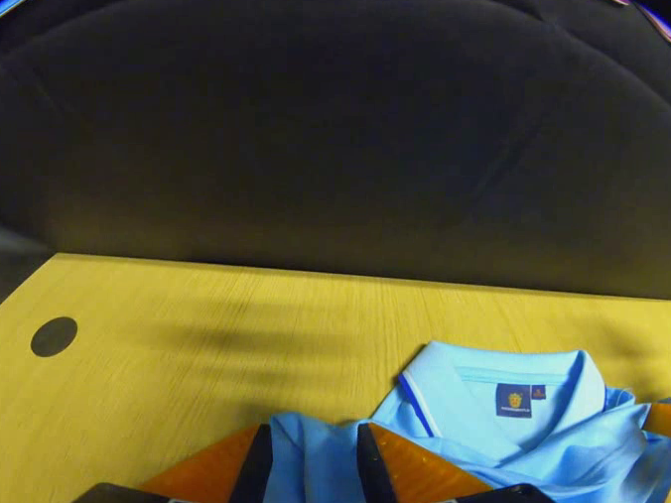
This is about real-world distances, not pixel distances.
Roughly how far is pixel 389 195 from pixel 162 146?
15.5cm

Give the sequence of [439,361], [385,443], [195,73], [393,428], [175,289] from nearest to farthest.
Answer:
[385,443]
[195,73]
[393,428]
[439,361]
[175,289]

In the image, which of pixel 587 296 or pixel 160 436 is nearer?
pixel 160 436

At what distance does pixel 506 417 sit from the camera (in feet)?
0.552

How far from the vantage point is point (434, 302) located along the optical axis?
0.856 ft

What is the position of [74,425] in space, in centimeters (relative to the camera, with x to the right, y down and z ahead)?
(-18.3, 13.2, 13.3)

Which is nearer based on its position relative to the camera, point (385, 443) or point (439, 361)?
point (385, 443)

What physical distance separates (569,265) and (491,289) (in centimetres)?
8.4

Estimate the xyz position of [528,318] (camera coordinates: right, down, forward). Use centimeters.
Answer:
(17.7, 6.4, 24.5)

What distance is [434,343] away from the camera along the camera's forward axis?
0.701ft

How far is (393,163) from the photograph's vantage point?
18.3cm

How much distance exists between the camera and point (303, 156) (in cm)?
18.3

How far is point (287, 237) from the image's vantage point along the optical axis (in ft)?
0.806

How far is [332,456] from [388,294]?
0.163 m

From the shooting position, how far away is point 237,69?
0.137 metres

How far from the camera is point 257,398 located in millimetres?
179

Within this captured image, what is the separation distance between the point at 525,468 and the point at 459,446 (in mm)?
52

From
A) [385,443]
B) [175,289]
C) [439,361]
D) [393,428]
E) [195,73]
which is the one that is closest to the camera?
[385,443]

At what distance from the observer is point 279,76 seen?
141mm

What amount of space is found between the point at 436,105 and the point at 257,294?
208 mm

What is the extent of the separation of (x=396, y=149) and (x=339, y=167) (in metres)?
0.036

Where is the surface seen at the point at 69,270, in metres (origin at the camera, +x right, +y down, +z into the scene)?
(-0.299, 0.014, 0.268)

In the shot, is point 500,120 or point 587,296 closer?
point 500,120
